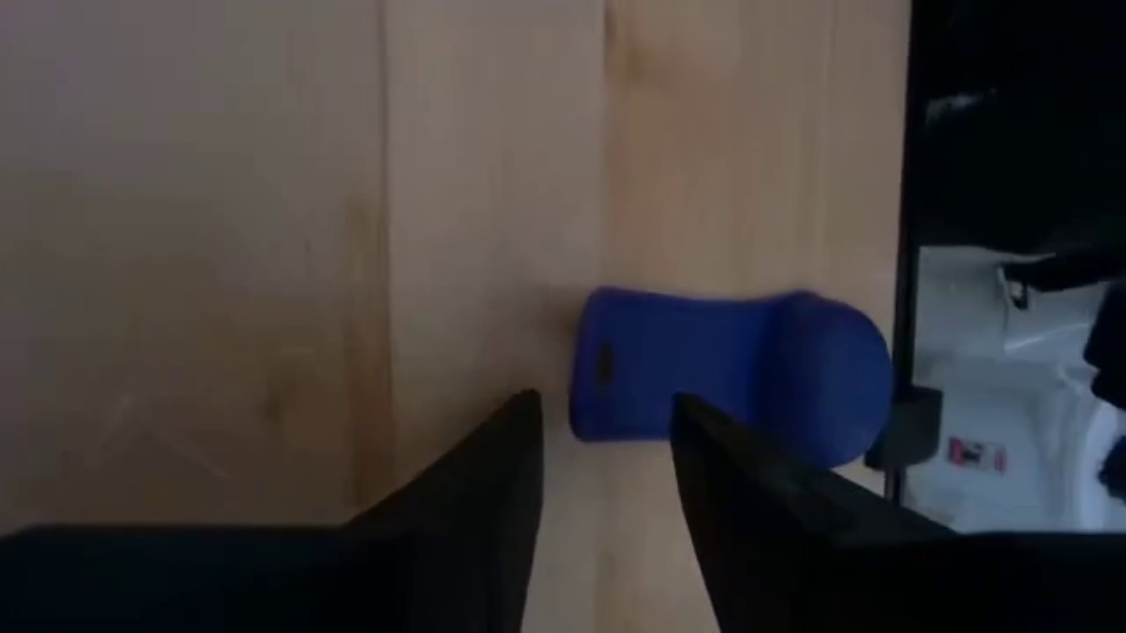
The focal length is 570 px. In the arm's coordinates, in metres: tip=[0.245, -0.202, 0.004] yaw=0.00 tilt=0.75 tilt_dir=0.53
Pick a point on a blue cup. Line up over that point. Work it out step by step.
Blue cup: at (731, 368)
Spot straight below the gripper: (589, 415)
Offset right in the picture ~ 0.041 m
Offset up in the picture ~ 0.007 m
Picture right, in the arm's axes = (cos(yaw), sin(yaw)) = (cos(0.00), sin(0.00)) = (1.000, 0.000)
Picture up, in the arm's axes = (-sin(yaw), cos(yaw)) = (0.000, 1.000)
Move = offset right * picture right + offset up * picture up = 0.041 * (1.000, 0.000) + 0.007 * (0.000, 1.000) = (0.041, 0.007) m
Target = tip + move = (0.245, -0.202) + (0.041, 0.007) = (0.286, -0.195) m
Distance to move = sqrt(0.041**2 + 0.007**2) = 0.042 m
Lined up before moving (within 0.02 m)? 0.042 >= 0.02, so no
